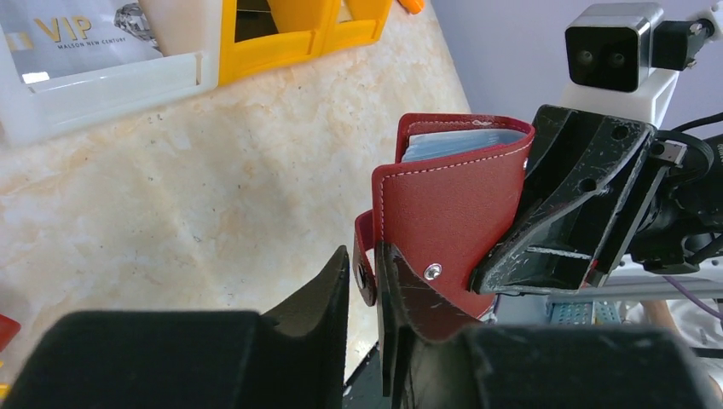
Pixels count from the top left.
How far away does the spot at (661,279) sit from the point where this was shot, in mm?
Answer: 681 mm.
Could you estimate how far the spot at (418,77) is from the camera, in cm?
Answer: 56.4 cm.
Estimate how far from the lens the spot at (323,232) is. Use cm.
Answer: 34.9 cm.
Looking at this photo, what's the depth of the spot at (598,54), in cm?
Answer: 20.8 cm.
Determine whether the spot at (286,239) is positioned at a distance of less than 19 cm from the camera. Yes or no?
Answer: No.
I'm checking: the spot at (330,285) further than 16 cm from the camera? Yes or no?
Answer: No.
